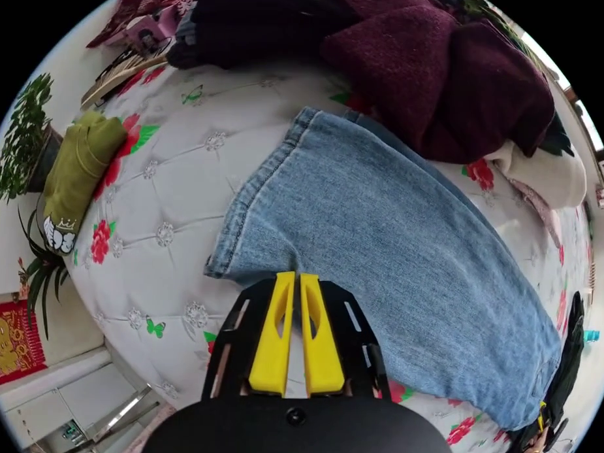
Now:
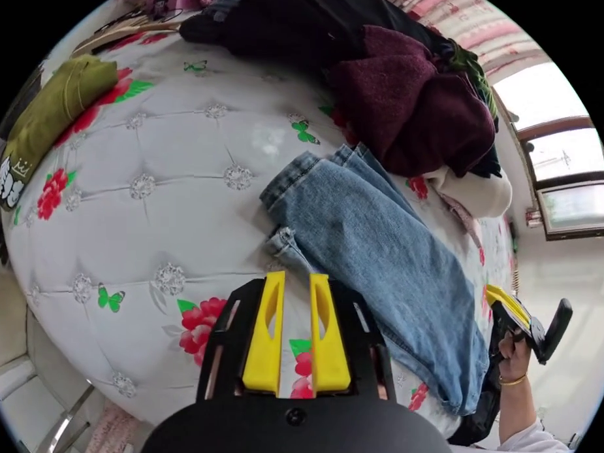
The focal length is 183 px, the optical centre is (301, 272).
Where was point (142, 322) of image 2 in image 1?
[179, 346]
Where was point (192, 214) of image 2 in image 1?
[206, 257]
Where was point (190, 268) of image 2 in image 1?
[211, 307]
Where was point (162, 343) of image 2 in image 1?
[195, 364]
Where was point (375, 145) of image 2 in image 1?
[403, 128]
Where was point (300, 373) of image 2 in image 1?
hidden
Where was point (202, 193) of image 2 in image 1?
[212, 235]
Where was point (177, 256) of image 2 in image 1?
[199, 296]
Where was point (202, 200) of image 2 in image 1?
[213, 242]
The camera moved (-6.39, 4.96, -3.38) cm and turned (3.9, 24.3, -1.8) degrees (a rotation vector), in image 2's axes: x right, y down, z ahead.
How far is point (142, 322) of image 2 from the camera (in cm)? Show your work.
Same point in image 1: (179, 346)
Lens distortion: too large to triangulate
Depth by eye: about 13.9 cm
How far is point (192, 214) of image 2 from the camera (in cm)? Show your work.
Same point in image 1: (206, 257)
Lens distortion: too large to triangulate
Depth by eye: about 16.6 cm
